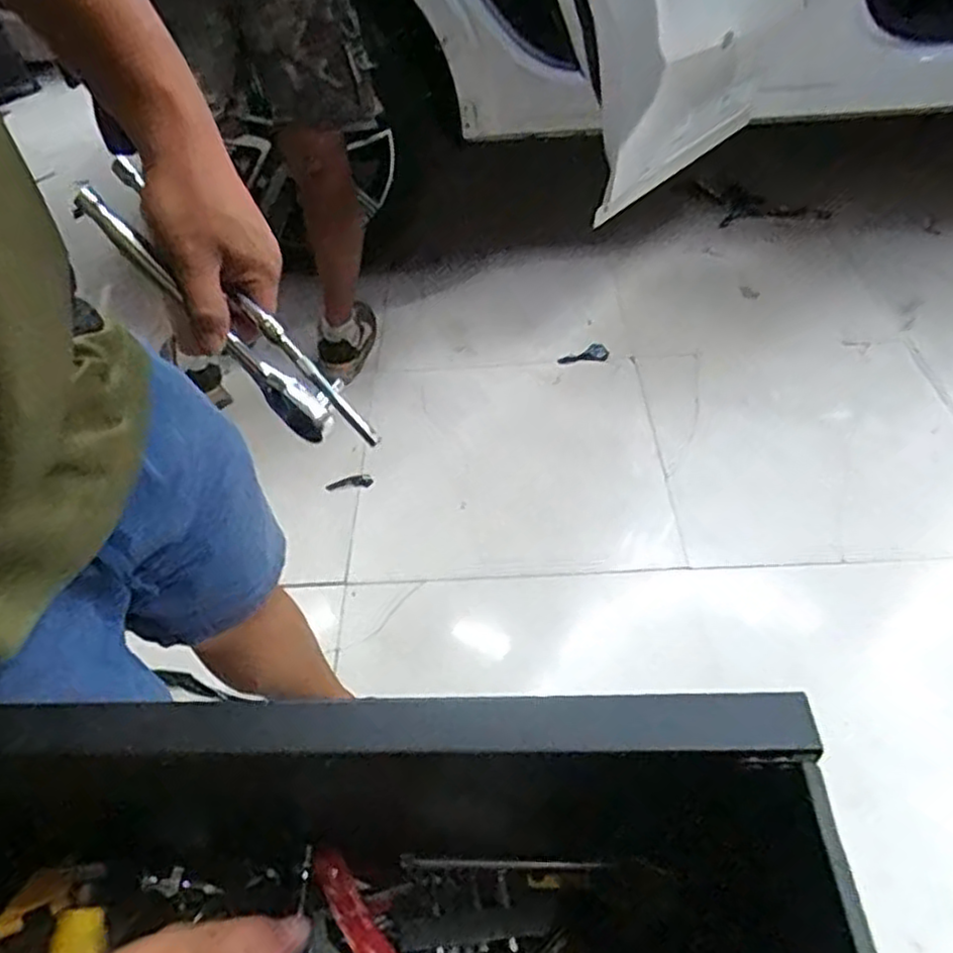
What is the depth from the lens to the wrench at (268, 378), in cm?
44.7
